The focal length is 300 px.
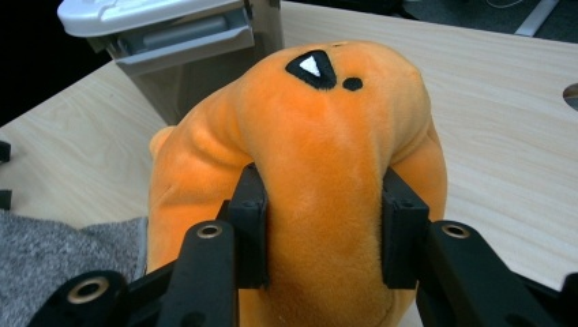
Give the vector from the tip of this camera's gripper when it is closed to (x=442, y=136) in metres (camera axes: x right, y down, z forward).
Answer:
(0.121, -0.031, 0.135)

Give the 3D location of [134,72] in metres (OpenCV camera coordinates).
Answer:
(-0.108, -0.065, 0.208)

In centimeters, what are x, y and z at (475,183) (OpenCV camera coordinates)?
(13.6, 1.4, 21.4)

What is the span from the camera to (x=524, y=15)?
4.646 feet

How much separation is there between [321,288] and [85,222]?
254mm

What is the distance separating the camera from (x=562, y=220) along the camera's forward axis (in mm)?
187

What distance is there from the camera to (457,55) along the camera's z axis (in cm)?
31.5

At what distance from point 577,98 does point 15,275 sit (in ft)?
1.497

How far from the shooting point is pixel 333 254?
0.076 meters

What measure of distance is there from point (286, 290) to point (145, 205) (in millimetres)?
213

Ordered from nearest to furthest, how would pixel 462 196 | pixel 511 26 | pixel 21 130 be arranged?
pixel 462 196 < pixel 21 130 < pixel 511 26

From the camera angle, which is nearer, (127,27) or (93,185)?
(127,27)

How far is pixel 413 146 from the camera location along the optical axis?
100 mm

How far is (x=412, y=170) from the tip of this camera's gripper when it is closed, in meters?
0.036

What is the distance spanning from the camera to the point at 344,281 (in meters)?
0.077

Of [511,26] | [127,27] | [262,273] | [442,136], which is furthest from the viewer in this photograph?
[511,26]

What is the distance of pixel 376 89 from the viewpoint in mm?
83

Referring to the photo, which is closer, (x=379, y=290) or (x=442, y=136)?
(x=379, y=290)

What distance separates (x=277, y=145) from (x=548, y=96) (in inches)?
11.64

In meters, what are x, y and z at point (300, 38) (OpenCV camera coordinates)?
(0.017, -0.166, 0.390)

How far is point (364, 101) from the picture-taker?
8.0 cm

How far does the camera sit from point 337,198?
75mm

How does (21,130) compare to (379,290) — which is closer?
(379,290)

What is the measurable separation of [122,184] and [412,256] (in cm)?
27.3

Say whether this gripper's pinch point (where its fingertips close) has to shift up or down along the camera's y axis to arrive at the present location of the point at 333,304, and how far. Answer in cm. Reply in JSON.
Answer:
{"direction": "down", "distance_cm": 2.9}

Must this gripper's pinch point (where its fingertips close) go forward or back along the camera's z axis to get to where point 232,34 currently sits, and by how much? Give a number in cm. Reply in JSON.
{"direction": "forward", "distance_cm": 8.7}
